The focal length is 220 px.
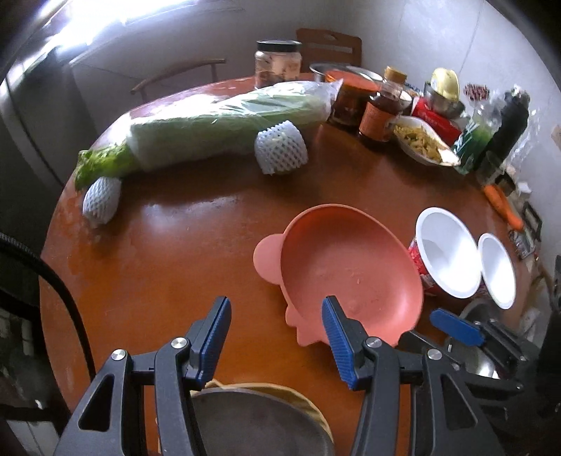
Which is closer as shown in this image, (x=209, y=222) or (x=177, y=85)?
(x=209, y=222)

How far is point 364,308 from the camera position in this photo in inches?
7.78

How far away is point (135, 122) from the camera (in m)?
0.192

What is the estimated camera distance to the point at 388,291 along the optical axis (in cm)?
20.0

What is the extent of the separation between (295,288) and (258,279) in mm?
40

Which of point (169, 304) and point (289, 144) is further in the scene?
point (289, 144)

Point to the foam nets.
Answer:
(281, 147)

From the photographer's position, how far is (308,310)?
0.612ft

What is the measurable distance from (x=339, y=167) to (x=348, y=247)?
0.135 meters

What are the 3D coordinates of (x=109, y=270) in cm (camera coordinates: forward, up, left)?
(19.7, -3.0, 20.0)

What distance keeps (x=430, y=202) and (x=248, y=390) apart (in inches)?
13.77

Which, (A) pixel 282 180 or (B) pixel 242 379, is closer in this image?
(B) pixel 242 379

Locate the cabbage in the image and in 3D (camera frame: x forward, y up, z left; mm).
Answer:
(224,123), at (224, 146, 64)

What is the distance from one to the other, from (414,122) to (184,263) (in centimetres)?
52.3

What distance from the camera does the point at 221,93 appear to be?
410mm

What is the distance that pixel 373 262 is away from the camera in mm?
215

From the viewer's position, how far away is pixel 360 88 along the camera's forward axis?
0.870 feet

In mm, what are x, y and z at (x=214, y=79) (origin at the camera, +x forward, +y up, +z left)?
(855, 876, 340)

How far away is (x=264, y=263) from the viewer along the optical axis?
187mm

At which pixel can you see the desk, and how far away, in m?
(182, 253), 0.214 m
